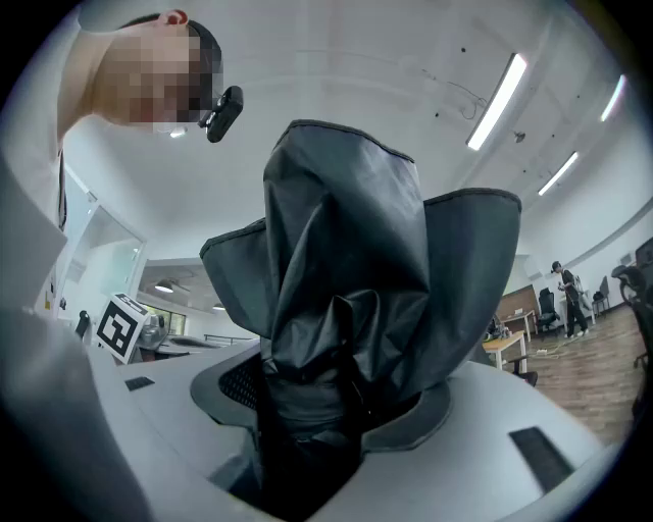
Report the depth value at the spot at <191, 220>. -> 176.7 centimetres
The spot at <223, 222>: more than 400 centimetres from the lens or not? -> no
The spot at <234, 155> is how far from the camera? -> 177.3 centimetres
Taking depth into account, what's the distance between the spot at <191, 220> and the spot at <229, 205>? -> 61.0 centimetres
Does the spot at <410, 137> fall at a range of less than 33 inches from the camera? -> no
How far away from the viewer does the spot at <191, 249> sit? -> 158.6 centimetres
